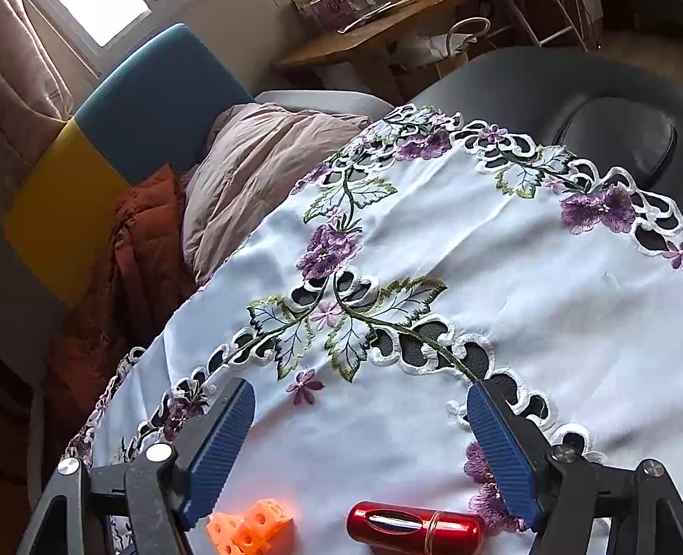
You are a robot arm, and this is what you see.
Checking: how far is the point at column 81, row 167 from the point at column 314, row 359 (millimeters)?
~830 mm
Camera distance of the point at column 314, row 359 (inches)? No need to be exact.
~10 in
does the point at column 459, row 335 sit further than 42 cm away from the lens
nope
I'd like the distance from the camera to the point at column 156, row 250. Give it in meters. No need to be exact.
~0.54 m
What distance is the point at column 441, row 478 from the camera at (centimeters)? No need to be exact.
~16 cm
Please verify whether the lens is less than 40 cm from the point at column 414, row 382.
yep
